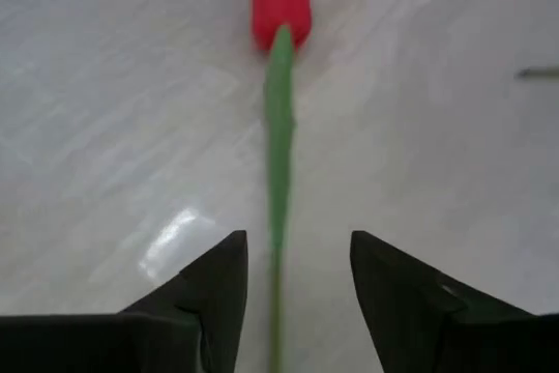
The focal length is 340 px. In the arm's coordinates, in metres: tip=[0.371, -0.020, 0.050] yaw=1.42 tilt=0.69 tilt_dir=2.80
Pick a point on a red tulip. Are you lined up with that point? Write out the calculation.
Red tulip: at (281, 21)
Where the gripper would land if it went straight down: (273, 265)
Offset right in the image ≈ 0.001 m
Offset up in the image ≈ 0.120 m
Image right, in the arm's axes = (cos(yaw), sin(yaw)) = (cos(1.42), sin(1.42)) = (0.150, 0.989)
Image up, in the arm's axes = (-sin(yaw), cos(yaw)) = (-0.989, 0.150)
Move = offset right · image right + offset up · image up = 0.001 · (0.150, 0.989) + 0.120 · (-0.989, 0.150) = (-0.119, 0.019) m
New position = tip + move = (0.371, -0.020) + (-0.119, 0.019) = (0.252, -0.001) m
Distance to move = √((-0.119)² + 0.019²) = 0.121 m
Lined up (within 0.02 m)? 0.121 ≥ 0.02, so no
